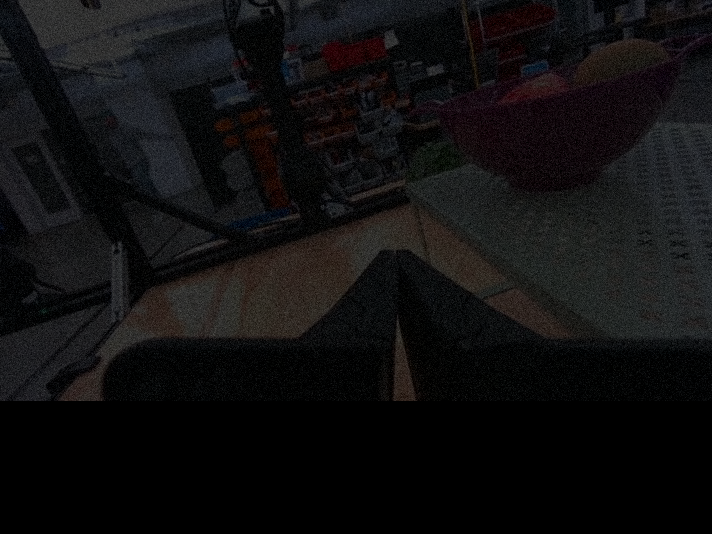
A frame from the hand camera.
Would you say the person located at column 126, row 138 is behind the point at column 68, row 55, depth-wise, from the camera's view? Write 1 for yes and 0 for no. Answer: 1
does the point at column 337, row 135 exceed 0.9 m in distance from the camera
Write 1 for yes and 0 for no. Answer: 1
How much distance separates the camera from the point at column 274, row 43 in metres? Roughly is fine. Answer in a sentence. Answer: That's 0.6 m.
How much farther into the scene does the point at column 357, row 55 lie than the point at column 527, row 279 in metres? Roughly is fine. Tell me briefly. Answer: 2.0 m farther.
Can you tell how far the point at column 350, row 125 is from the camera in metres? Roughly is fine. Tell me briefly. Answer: About 2.3 m from the camera.
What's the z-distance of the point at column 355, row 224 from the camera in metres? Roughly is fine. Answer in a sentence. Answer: It's 0.7 m away.
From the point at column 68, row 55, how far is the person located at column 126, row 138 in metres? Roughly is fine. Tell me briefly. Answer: Close to 1.1 m.
